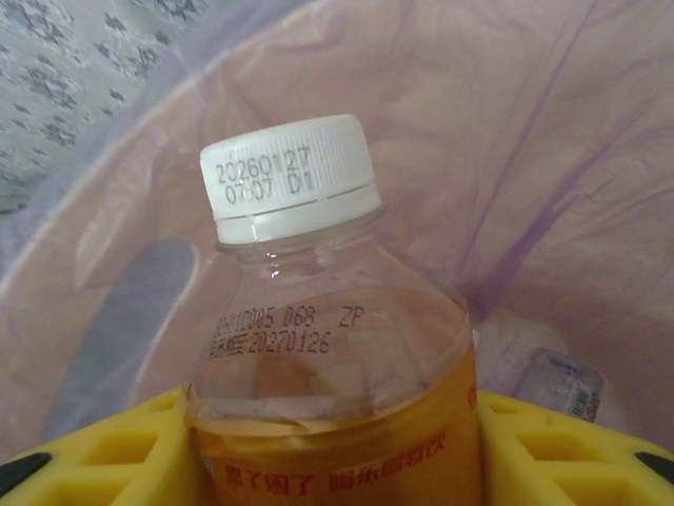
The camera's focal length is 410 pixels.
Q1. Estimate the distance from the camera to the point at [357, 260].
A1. 7.5 cm.

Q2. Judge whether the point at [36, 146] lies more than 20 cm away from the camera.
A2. Yes.

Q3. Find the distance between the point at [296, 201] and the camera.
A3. 7.0 cm.

